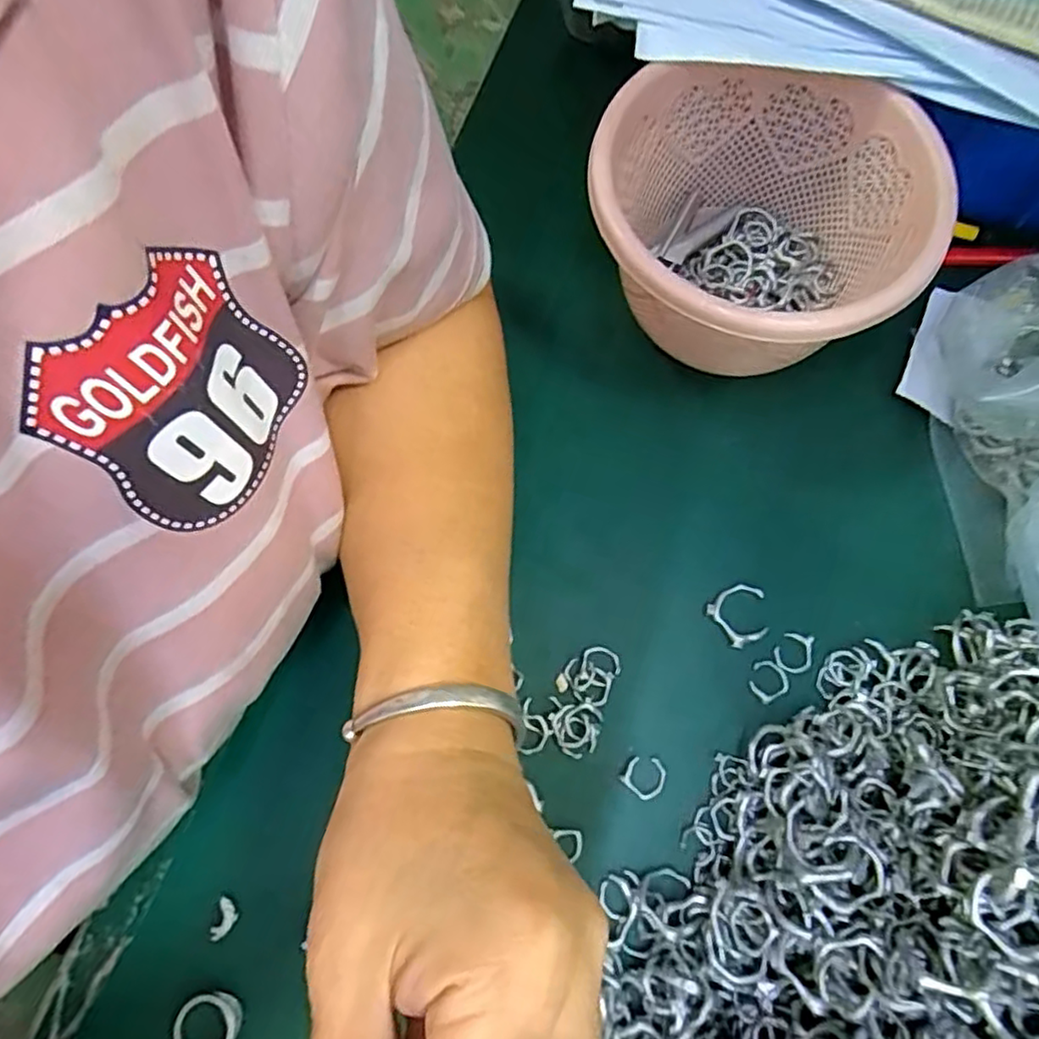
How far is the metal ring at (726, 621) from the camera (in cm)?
30.5
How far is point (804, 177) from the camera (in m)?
0.265
